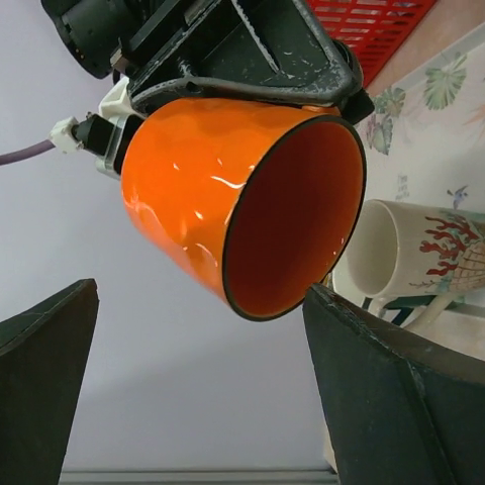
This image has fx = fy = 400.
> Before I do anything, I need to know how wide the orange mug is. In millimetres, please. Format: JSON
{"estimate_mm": 110}
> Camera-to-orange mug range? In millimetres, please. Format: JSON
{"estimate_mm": 133}
